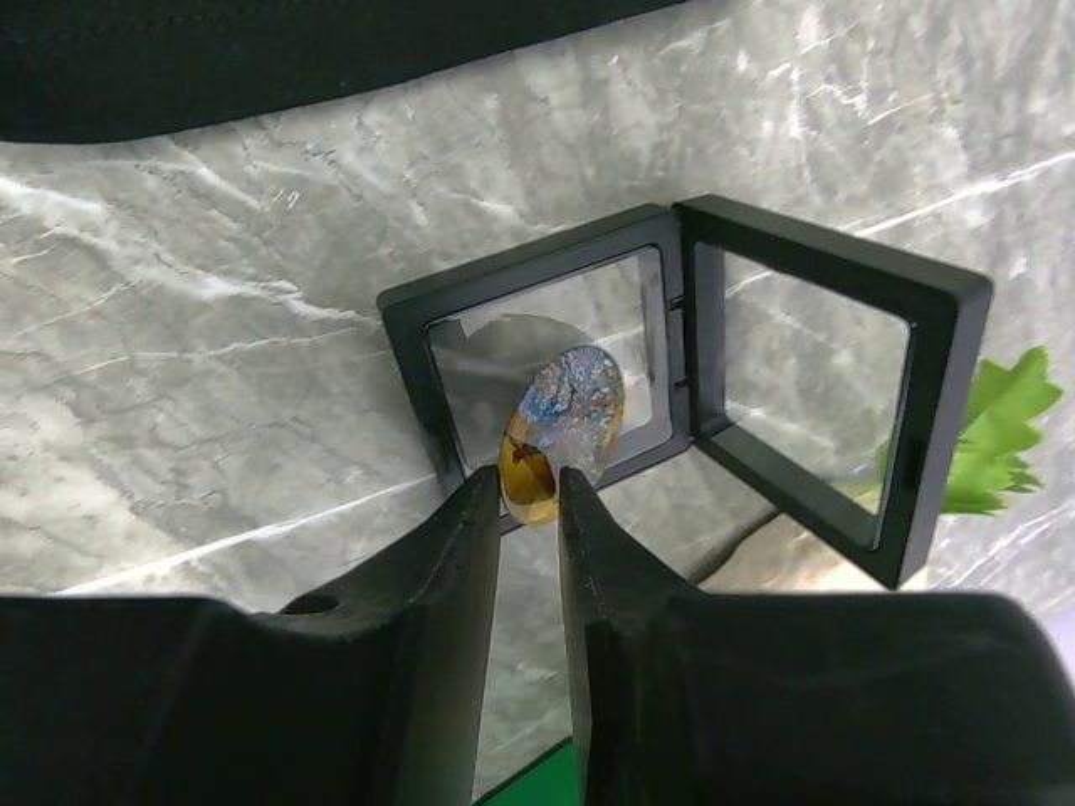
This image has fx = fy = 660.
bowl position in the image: no bowl in view
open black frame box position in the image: 409,353
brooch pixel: 563,427
